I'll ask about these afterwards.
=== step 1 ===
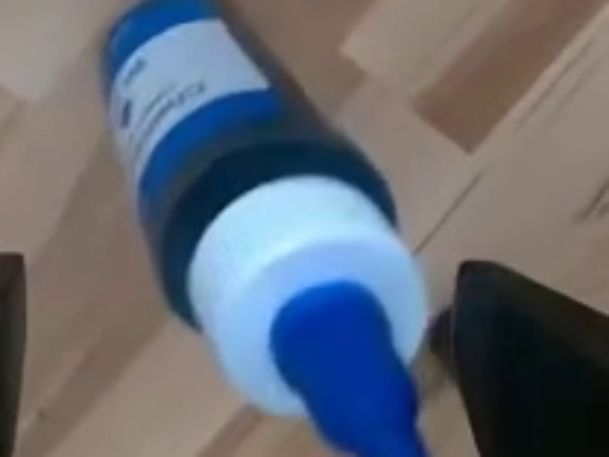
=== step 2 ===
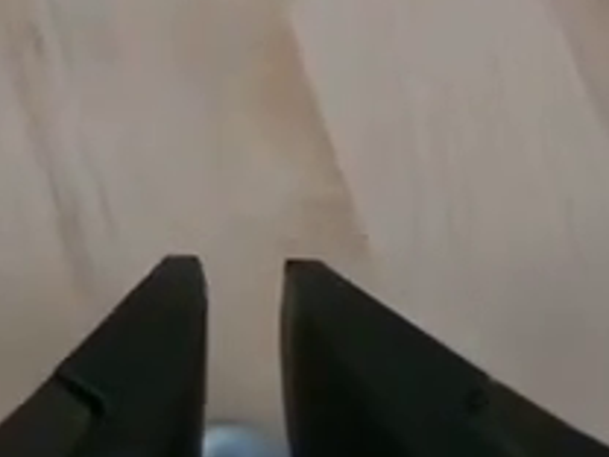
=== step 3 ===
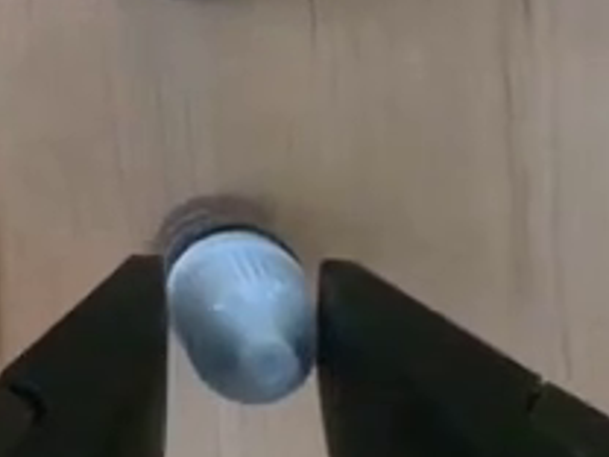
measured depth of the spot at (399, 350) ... 8.5 cm
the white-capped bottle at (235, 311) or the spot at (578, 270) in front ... the white-capped bottle at (235, 311)
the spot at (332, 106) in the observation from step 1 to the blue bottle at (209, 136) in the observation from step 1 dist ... 8.8 cm
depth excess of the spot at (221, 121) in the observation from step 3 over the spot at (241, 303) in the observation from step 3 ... 4.1 cm
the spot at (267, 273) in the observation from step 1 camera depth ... 11.0 cm
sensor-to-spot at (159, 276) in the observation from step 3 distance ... 9.9 cm
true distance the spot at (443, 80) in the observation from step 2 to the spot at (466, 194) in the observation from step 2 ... 2.0 cm
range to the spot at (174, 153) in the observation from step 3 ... 14.2 cm
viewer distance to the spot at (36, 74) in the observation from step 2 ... 14.9 cm
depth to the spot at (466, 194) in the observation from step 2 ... 15.8 cm
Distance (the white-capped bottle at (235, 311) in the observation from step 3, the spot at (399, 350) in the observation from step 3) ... 2.3 cm
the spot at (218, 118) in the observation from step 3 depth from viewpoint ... 14.2 cm
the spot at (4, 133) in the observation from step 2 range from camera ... 14.6 cm
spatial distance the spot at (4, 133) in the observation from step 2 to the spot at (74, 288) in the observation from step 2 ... 2.8 cm
